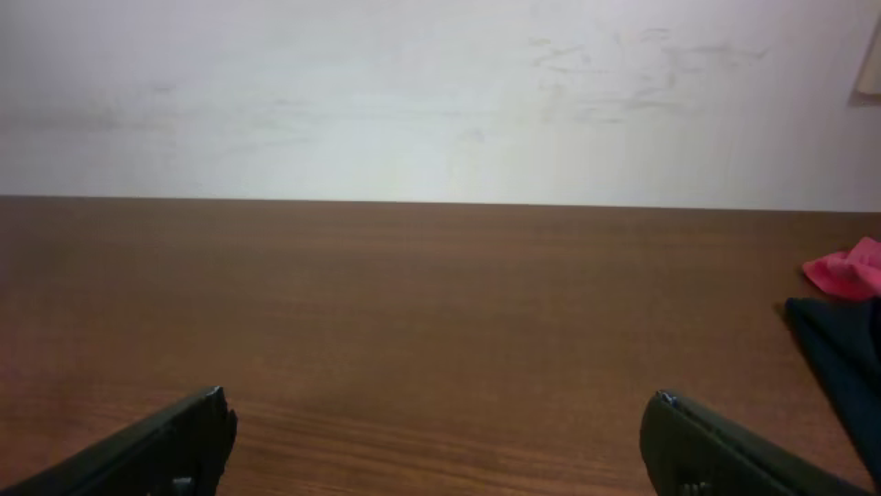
Centering the tool tip on the navy cloth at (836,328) calls for a sideways translation of 0.306 meters to the right.
Looking down the gripper's axis, the fingertips are behind the navy cloth by 0.214 meters.
